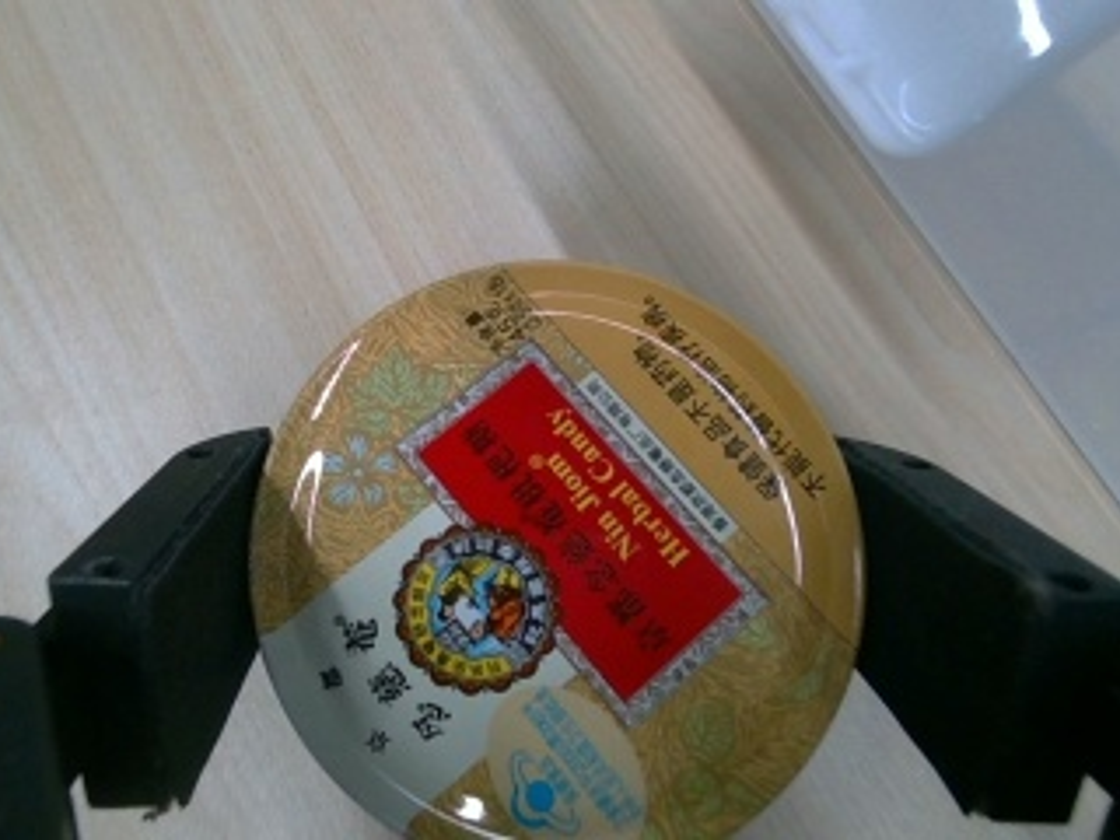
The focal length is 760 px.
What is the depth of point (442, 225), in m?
0.146
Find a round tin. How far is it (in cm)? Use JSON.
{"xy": [558, 530], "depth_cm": 8.1}
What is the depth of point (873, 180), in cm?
14.8
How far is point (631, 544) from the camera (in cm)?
8.0
